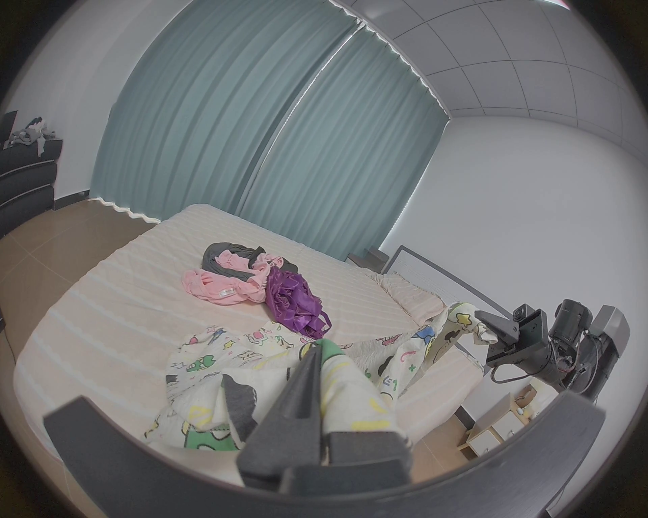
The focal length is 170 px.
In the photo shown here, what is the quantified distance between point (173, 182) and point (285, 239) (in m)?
1.12

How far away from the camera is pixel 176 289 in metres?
0.37

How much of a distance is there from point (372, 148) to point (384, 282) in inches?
53.64

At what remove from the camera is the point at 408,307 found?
48.54 inches

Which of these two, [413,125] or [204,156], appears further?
[413,125]

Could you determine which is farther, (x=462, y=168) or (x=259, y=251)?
(x=462, y=168)

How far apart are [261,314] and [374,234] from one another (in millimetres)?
1899

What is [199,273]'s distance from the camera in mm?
431

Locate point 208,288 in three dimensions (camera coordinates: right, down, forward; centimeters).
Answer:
(-30.2, 7.7, 40.6)

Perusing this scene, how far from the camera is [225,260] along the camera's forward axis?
552 mm

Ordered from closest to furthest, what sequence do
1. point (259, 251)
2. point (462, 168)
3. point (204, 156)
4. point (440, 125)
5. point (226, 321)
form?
1. point (226, 321)
2. point (259, 251)
3. point (204, 156)
4. point (462, 168)
5. point (440, 125)

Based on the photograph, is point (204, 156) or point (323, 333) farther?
point (204, 156)

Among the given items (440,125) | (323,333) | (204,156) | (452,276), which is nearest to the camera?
(323,333)

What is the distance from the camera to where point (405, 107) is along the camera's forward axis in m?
1.47

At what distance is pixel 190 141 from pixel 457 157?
107.19 inches

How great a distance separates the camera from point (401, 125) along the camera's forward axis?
1.56 meters

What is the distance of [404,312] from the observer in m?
1.20

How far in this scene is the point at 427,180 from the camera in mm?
1864

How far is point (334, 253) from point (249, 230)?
110.2 cm

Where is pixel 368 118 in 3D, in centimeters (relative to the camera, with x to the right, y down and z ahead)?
(45.9, -142.1, 142.7)

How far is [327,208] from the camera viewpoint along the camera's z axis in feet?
5.69

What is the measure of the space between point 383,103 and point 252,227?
5.957ft

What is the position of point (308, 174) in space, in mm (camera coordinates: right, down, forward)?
(-137, -781, 1515)
